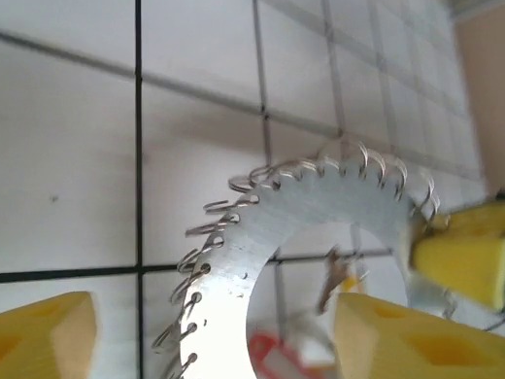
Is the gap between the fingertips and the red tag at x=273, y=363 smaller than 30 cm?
yes
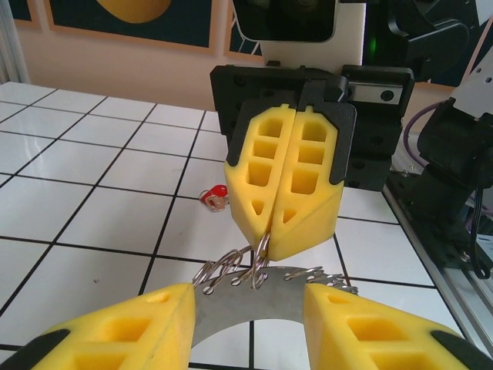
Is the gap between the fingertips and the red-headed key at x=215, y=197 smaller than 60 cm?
yes
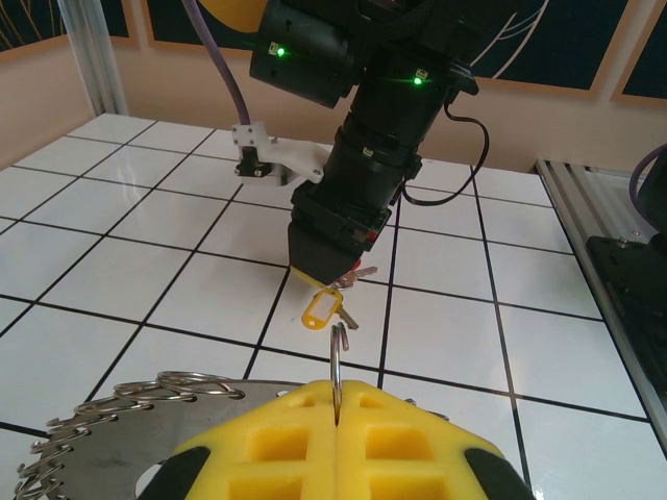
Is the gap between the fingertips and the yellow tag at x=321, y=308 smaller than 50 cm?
yes
